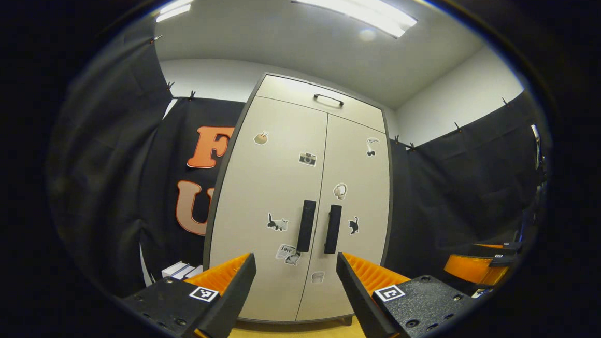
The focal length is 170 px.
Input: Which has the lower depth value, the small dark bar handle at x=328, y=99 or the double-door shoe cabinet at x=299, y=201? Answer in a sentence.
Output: The double-door shoe cabinet is closer to the camera.
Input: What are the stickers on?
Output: The cabinet doors
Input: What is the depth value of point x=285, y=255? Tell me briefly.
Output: Looks like 36.0 cm.
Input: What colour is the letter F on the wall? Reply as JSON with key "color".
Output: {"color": "orange"}
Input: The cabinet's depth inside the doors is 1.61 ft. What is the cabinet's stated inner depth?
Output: 1.61 ft
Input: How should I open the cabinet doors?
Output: Grip a vertical black handle firmly and pull it gently outward.
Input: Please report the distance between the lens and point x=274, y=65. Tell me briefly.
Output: Looks like 209.4 cm.
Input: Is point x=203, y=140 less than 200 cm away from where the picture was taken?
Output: Yes
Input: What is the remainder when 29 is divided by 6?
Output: The remainder is 5, since 6 times 4 is 24.
